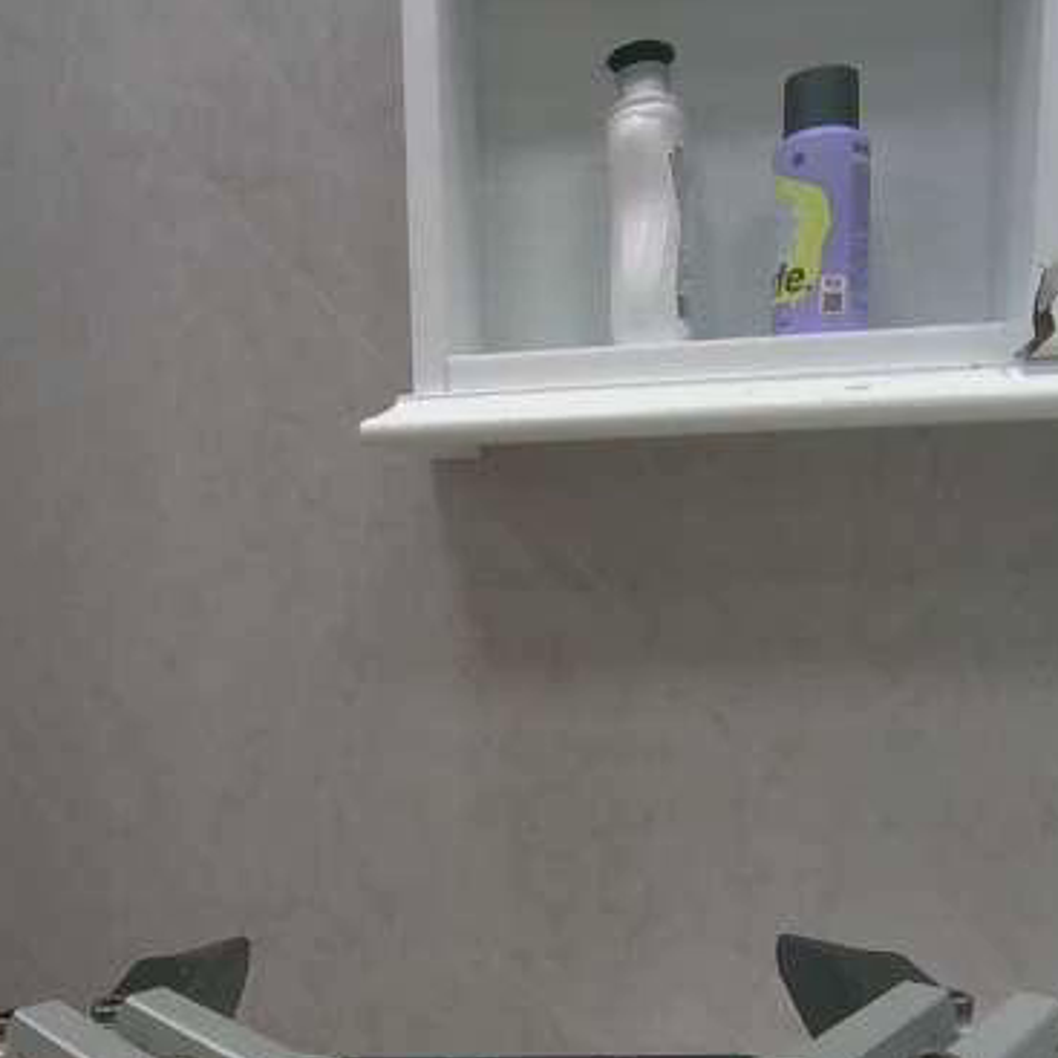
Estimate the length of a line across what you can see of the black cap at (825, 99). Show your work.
Actual span ≈ 3.2 cm
Opposite edges: (785, 99), (857, 99)
Span in the image = 857 − 785 = 72 px
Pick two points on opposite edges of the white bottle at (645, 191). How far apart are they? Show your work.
Actual span ≈ 3.5 cm
Opposite edges: (609, 192), (681, 191)
Span in the image = √((681 − 609)² + (192 − 191)²) = 72 px
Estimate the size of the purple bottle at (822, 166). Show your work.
Actual span ≈ 11.9 cm
Opposite edges: (819, 331), (825, 68)
Span in the image = √((825 − 819)² + (331 − 68)²) = 263 px
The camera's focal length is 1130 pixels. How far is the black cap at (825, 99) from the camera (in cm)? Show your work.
Distance from the camera = focal length × actual span / span in the image = 1130 × 3.2 / 72 = 50.2 cm
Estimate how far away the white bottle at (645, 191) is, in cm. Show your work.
Distance from the camera = focal length × actual span / span in the image = 1130 × 3.5 / 72 = 54.9 cm
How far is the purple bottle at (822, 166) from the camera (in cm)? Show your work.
Distance from the camera = focal length × actual span / span in the image = 1130 × 11.9 / 263 = 51.1 cm
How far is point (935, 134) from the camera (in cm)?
56.4
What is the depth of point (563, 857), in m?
0.662
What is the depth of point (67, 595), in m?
0.716
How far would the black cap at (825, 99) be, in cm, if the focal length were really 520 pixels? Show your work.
Distance from the camera = focal length × actual span / span in the image = 520 × 3.2 / 72 = 23.1 cm
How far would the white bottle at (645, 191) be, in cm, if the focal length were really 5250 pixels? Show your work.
Distance from the camera = focal length × actual span / span in the image = 5250 × 3.5 / 72 = 255.2 cm
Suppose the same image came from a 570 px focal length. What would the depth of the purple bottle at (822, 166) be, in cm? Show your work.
Distance from the camera = focal length × actual span / span in the image = 570 × 11.9 / 263 = 25.8 cm
